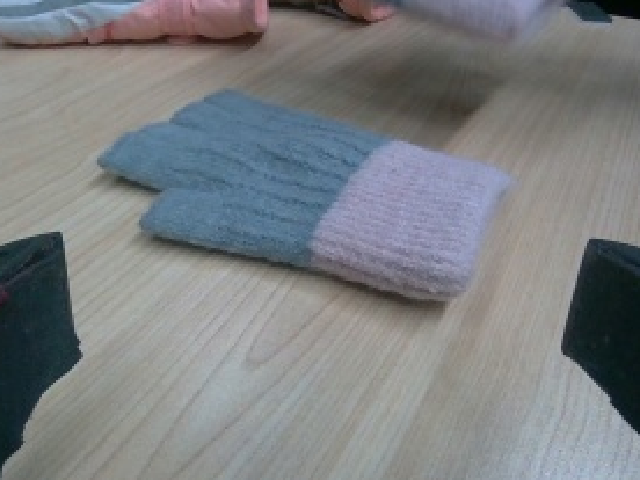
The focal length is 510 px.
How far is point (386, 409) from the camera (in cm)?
13.9
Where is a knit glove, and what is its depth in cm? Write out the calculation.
Location: (293, 191)
Edges: (115, 144), (480, 235)
Apparent span = √((480 - 115)² + (235 - 144)²) = 376 px
True span ≈ 15.1 cm
Distance from the camera = focal length × true span / apparent span = 510 × 15.1 / 376 = 20.5 cm
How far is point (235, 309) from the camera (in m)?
0.166
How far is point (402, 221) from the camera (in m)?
0.172
